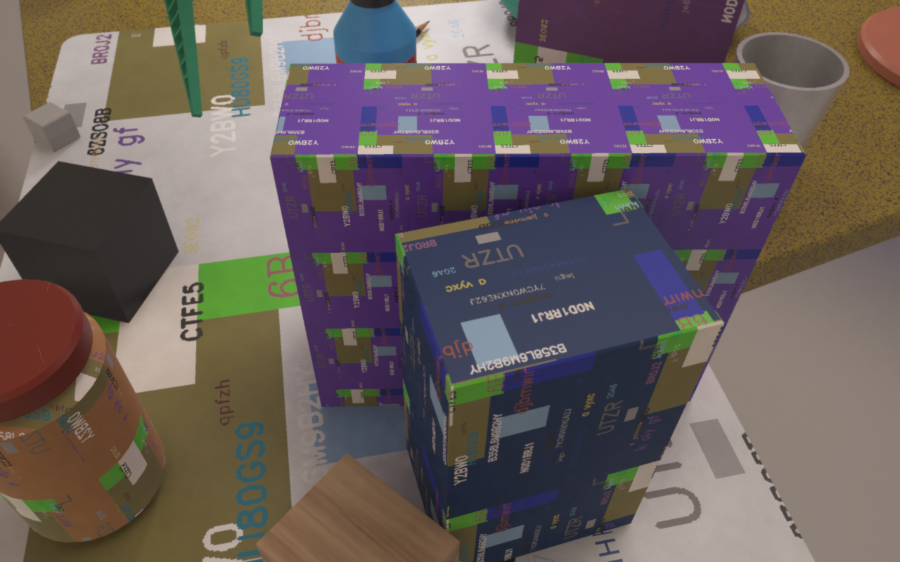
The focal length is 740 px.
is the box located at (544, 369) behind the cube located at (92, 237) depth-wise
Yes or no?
No
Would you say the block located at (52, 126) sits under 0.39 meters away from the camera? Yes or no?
No
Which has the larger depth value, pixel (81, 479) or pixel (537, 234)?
Pixel (81, 479)
